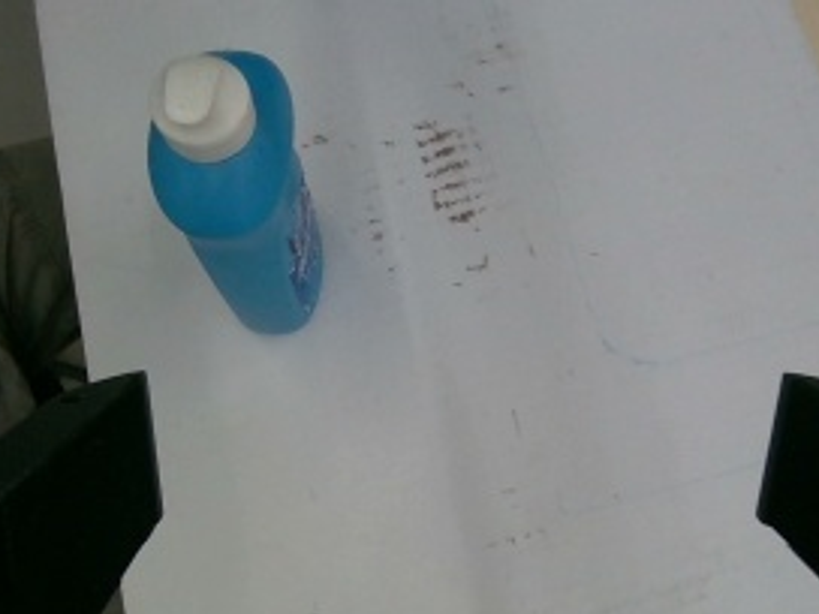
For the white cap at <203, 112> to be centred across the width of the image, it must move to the right.
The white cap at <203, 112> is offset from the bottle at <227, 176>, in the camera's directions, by 0.001 meters left, 0.013 meters up and 0.025 meters back.
